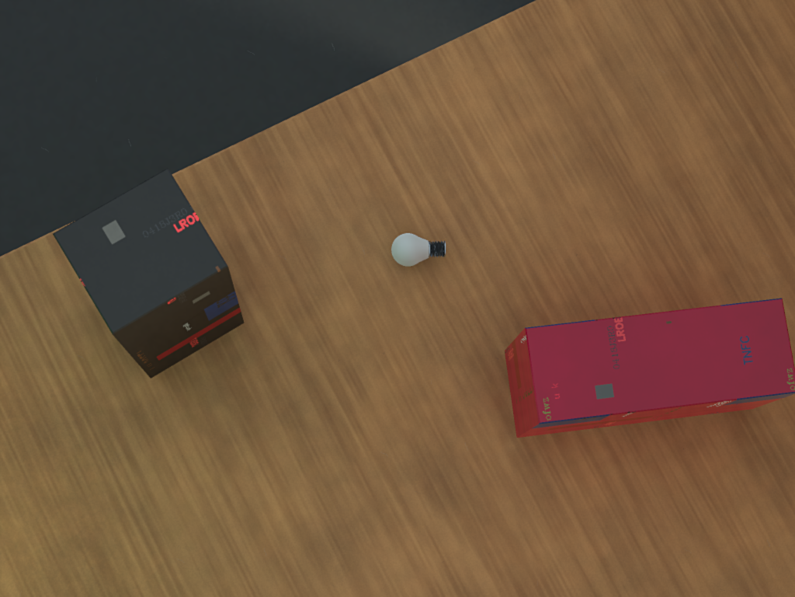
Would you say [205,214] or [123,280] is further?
[205,214]

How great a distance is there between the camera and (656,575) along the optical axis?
0.942 meters

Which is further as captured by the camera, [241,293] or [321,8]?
[321,8]

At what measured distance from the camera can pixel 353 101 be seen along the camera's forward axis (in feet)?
3.254

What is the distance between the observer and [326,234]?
973 mm

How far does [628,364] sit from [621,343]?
0.045 ft

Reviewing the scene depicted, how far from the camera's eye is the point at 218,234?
0.968m

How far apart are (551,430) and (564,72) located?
10.34 inches

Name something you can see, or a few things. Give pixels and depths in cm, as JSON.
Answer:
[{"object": "bulb", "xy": [415, 249], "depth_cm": 95.2}]

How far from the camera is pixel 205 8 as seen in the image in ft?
5.955

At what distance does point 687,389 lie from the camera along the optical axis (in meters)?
0.869

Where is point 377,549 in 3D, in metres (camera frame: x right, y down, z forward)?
(-0.013, 0.168, 0.934)

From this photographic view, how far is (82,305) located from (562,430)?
0.336 meters

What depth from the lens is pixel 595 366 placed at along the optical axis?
86.8 centimetres

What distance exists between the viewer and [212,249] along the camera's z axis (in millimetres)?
776

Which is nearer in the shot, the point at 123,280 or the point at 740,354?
the point at 123,280

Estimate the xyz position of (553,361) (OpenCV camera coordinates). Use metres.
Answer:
(0.097, 0.039, 0.867)

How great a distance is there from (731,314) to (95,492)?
43.1 centimetres
